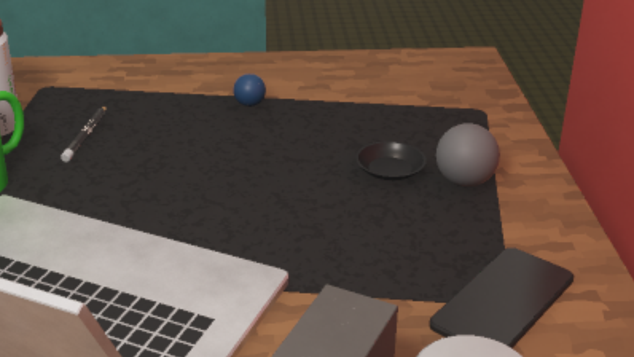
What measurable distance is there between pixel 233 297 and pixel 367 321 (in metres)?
0.179

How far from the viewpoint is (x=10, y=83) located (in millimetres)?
1096

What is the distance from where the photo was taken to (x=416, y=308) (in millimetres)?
866

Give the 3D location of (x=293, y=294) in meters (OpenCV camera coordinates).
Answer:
(-0.021, 0.105, 0.880)

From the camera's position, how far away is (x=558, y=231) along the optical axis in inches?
38.32

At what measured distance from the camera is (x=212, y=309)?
2.750ft

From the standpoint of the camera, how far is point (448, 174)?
101.8 centimetres

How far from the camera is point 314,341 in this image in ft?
2.273

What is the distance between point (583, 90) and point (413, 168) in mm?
415

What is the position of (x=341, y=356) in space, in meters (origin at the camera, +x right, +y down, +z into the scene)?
(0.017, 0.124, 0.681)

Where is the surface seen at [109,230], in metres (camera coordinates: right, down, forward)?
(-0.202, 0.050, 0.939)

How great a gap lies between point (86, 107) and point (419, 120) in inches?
15.98

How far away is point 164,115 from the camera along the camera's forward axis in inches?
46.03

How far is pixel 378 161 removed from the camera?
3.528 feet

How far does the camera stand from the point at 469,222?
38.72 inches
